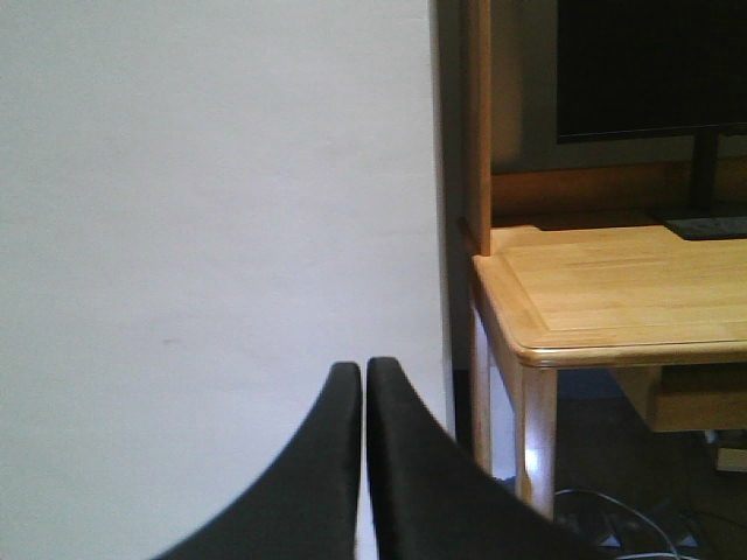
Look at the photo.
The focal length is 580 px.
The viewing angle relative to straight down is 69°.
